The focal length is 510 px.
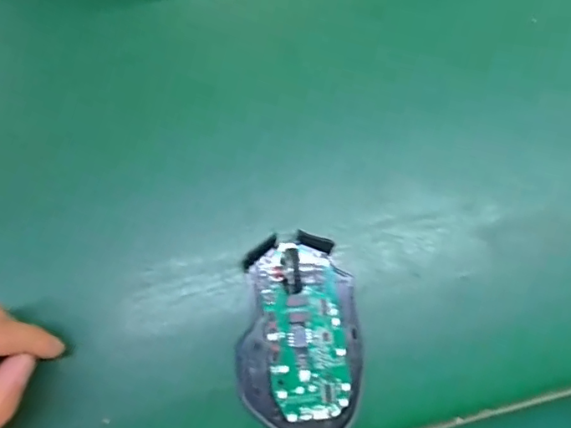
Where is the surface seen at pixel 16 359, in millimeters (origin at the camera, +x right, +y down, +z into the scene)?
(-144, 76, 264)

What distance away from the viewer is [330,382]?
1.009 ft

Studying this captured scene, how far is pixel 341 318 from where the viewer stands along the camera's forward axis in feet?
1.039

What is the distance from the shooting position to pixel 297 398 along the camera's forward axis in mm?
305

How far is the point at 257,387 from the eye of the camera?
1.005 ft

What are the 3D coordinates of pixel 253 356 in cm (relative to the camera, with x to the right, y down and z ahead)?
(-2.1, 8.3, 30.8)

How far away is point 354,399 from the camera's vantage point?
31.0 cm

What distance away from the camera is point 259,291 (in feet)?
1.019

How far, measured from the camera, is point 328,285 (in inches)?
12.48

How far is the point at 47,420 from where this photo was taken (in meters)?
0.297

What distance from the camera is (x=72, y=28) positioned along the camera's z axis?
0.401 meters

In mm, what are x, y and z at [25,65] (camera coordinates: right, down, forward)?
(-222, -127, 403)
